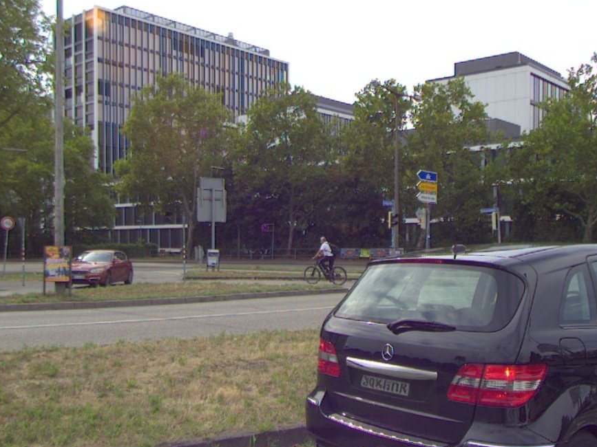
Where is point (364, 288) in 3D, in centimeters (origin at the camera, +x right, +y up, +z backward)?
(44, -42, -453)

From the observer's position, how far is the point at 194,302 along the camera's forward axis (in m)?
15.7

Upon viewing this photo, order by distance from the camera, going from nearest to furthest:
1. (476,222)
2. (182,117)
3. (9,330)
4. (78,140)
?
(9,330) < (476,222) < (182,117) < (78,140)

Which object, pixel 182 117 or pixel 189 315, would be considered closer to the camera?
pixel 189 315

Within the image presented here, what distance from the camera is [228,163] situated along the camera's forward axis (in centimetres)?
6422

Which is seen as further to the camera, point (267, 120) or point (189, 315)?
point (267, 120)

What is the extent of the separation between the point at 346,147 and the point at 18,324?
39021 millimetres

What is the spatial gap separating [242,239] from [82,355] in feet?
189

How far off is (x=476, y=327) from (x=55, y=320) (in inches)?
375

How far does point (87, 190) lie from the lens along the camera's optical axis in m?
78.0

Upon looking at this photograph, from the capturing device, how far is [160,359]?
7065 millimetres

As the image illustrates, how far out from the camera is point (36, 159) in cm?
7259

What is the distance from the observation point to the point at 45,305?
1507 centimetres

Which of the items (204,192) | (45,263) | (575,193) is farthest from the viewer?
(575,193)

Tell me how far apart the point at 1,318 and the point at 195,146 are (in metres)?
53.7

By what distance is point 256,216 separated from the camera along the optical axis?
194ft

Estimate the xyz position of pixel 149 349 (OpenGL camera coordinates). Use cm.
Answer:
(-165, -134, -743)

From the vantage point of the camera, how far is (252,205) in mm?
59356

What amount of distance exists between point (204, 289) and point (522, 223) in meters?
33.7

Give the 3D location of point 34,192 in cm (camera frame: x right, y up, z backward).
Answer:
(-2794, 315, -7198)

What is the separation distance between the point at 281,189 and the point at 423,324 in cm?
5687

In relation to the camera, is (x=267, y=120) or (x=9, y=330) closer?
(x=9, y=330)

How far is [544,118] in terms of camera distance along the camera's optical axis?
41890mm
